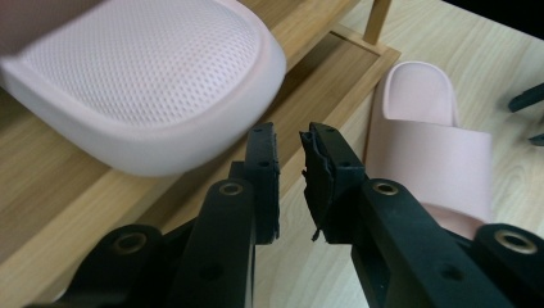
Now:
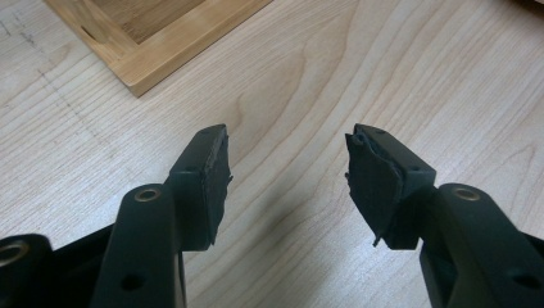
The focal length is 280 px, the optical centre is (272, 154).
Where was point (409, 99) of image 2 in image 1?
out of view
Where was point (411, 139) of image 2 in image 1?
out of view
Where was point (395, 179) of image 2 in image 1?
on the gripper
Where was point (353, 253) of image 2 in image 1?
out of view
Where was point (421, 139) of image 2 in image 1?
out of view
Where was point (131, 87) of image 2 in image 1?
out of view
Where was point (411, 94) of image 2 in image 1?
out of view
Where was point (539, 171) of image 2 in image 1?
out of view
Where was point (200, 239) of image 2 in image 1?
on the gripper
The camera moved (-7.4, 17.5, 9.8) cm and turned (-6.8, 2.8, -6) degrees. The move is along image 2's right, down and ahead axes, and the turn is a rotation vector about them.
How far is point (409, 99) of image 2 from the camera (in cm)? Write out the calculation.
Match in image 1: out of view, so can't triangulate
Estimated depth ~ 16.1 cm
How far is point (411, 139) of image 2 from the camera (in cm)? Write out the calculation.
Match in image 1: out of view, so can't triangulate
Estimated depth ~ 15.3 cm
